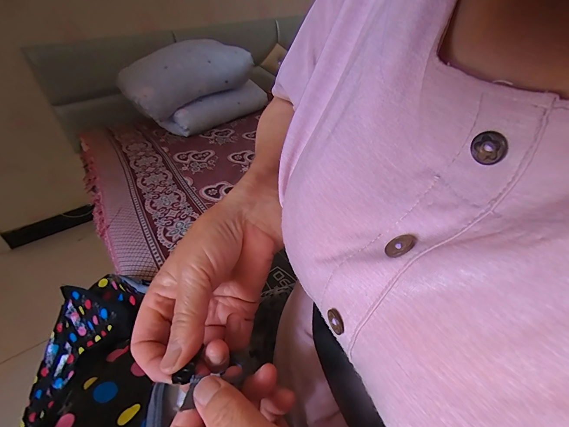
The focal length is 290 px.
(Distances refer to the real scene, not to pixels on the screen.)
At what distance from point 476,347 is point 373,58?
0.451 feet

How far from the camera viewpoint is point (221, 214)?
0.214 metres

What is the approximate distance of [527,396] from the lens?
82 millimetres

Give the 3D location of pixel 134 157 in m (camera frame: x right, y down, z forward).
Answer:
(-0.616, -0.232, 1.195)

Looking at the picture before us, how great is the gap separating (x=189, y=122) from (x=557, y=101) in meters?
1.396

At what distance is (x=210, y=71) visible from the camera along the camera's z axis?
132.2 cm

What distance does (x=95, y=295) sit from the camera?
526 mm

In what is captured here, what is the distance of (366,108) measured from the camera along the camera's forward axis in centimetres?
14.9

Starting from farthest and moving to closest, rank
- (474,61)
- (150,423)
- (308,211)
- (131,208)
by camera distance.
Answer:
(131,208) → (150,423) → (308,211) → (474,61)

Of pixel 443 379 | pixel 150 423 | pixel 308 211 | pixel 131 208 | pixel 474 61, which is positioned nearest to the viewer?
pixel 443 379

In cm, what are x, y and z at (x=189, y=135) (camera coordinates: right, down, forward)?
(-44.8, -37.0, 137.0)

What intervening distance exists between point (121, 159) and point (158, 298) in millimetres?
1173

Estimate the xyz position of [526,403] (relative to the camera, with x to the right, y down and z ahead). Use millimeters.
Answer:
(68, 53, 81)

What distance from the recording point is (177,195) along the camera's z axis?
92.4 centimetres

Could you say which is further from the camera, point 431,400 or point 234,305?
point 234,305

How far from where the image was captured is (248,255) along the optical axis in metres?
0.217

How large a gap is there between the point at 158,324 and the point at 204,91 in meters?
1.350

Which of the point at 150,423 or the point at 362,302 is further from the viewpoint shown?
the point at 150,423

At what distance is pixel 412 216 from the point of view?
12.5 centimetres

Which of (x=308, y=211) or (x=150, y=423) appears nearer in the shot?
(x=308, y=211)

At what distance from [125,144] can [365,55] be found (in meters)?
1.378

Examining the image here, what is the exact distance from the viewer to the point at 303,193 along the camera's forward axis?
177 millimetres

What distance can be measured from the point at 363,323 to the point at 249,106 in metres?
1.608
